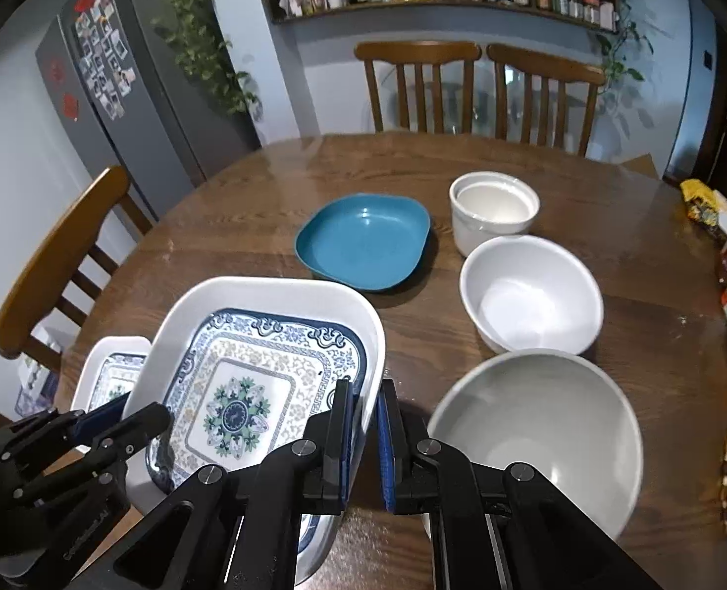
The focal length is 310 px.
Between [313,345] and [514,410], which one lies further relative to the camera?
[514,410]

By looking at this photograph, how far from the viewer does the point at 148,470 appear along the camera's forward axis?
122 mm

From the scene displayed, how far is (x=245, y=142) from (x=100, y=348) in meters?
1.26

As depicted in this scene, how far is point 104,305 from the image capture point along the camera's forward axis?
1.138 ft

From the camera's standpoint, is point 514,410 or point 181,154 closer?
point 514,410

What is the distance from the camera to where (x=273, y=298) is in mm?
162

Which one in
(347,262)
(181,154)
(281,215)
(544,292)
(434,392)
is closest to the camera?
(434,392)

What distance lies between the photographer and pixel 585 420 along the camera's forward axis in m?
0.15

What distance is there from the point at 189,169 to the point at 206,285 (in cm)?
110.1

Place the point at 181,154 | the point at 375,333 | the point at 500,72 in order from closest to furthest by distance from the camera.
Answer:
the point at 375,333
the point at 500,72
the point at 181,154

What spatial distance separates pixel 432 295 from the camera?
26.5 centimetres

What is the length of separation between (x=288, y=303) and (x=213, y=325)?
57 mm

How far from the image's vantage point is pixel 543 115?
81.5cm

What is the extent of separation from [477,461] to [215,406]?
16.2 cm

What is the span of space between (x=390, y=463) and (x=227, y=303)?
5.67 inches

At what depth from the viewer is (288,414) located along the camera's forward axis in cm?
12.9

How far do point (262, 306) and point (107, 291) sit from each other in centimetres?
41.2

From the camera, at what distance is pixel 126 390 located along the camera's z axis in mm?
241

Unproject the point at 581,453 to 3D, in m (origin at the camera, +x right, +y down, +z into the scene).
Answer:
(0.144, 0.102, 0.142)

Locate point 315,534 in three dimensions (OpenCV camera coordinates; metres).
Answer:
(-0.019, 0.092, 0.090)

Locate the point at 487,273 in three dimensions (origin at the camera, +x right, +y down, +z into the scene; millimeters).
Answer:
(102, -18, 237)

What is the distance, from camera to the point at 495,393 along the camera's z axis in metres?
0.17

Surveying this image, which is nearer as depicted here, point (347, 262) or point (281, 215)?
point (347, 262)
